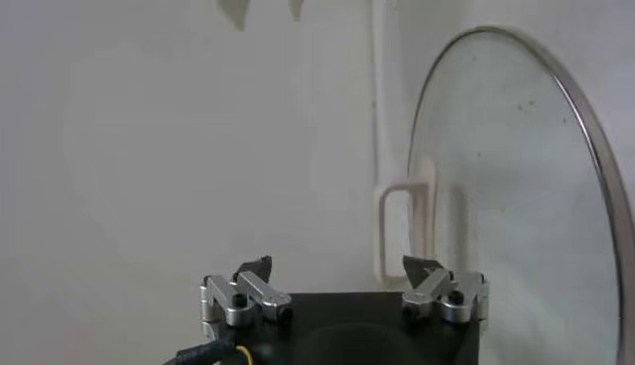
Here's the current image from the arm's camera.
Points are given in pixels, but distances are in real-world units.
spatial distance the point at (611, 17) to the point at (295, 75): 54.2 cm
spatial distance the point at (613, 344) to the point at (162, 319): 74.9 cm
spatial distance the point at (301, 216) to the point at (217, 172): 18.8 cm
less depth (the point at (162, 319) vs the point at (613, 344)): the point at (613, 344)
the point at (217, 172) z-depth: 64.7 cm
how much farther the point at (295, 75) is than the point at (611, 17): 49.7 cm
camera-to-point at (94, 25) distance: 60.5 cm
